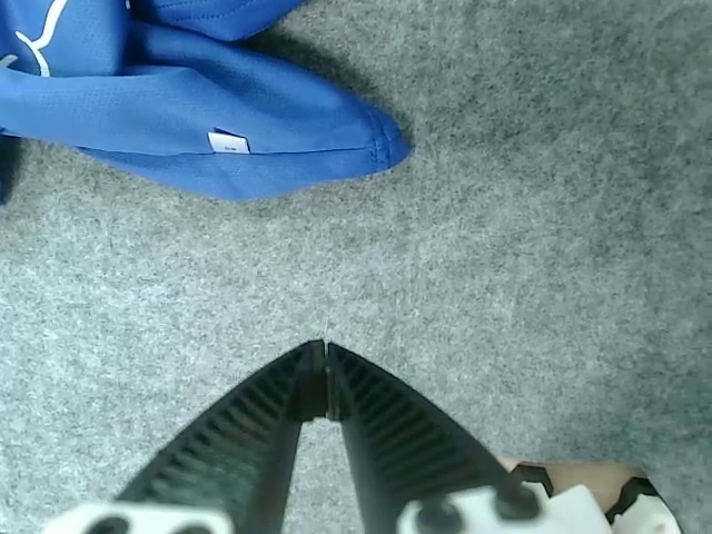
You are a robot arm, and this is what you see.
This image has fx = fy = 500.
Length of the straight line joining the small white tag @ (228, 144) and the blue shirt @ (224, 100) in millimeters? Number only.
18
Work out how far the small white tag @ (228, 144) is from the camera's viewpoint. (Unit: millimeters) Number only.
192
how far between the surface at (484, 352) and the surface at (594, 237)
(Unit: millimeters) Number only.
70
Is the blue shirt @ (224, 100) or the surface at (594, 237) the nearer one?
blue shirt @ (224, 100)
